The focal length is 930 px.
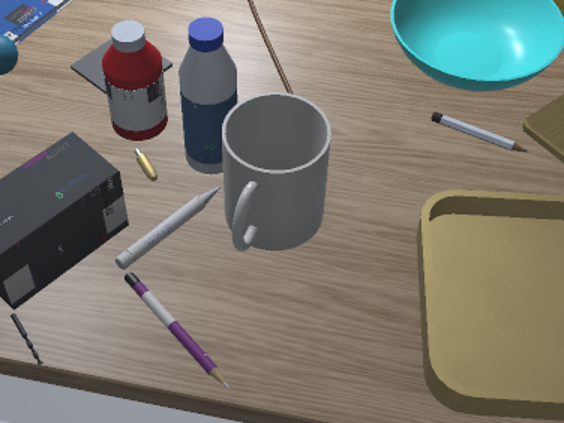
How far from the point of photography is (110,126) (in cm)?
92.2

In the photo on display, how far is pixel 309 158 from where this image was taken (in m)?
0.85

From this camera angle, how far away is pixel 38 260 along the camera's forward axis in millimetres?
773

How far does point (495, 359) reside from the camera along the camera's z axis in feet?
2.53

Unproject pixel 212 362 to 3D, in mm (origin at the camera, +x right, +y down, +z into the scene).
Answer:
(-57, 122, 757)

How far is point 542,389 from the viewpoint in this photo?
29.81 inches

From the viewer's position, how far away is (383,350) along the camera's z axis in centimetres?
77.8

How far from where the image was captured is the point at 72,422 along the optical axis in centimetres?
164.9

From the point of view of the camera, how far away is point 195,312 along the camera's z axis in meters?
0.79

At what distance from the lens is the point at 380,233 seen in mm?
850
